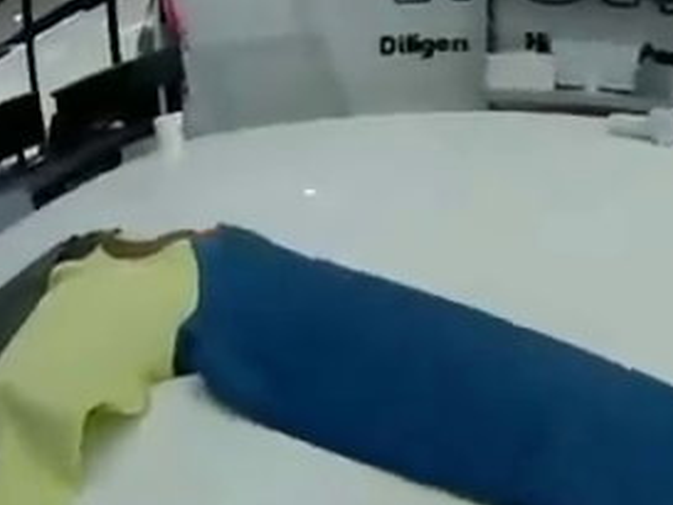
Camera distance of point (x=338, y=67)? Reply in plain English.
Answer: I'd say 2.73m.
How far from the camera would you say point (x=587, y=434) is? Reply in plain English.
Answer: Estimated at 0.17m.
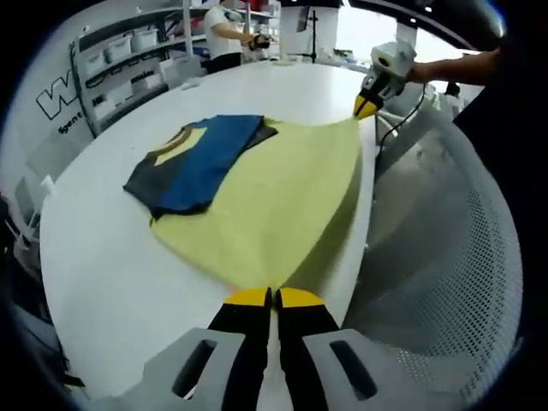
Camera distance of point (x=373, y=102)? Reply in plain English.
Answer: I'd say 0.27m.
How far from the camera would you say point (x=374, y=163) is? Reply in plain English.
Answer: Estimated at 0.32m.
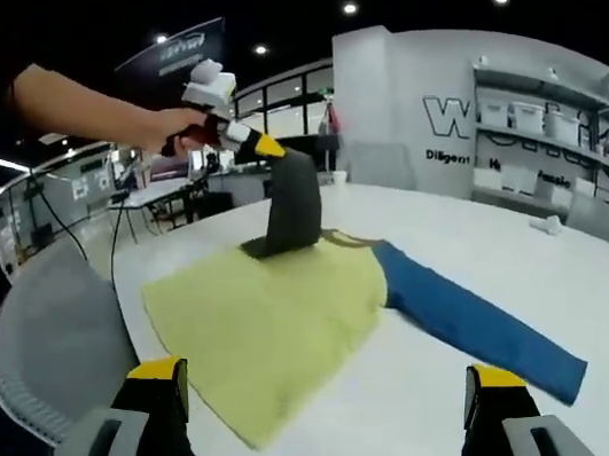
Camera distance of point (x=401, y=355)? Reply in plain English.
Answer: I'd say 0.21m.
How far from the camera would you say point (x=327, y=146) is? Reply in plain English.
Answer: Estimated at 2.77m.
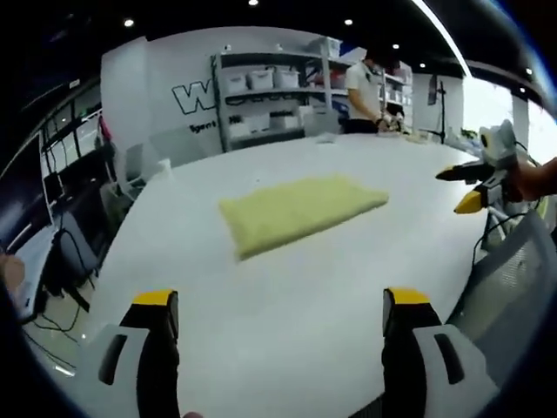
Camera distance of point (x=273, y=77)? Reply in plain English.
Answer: I'd say 1.97m.
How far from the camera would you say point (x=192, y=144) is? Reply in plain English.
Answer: Estimated at 1.24m.
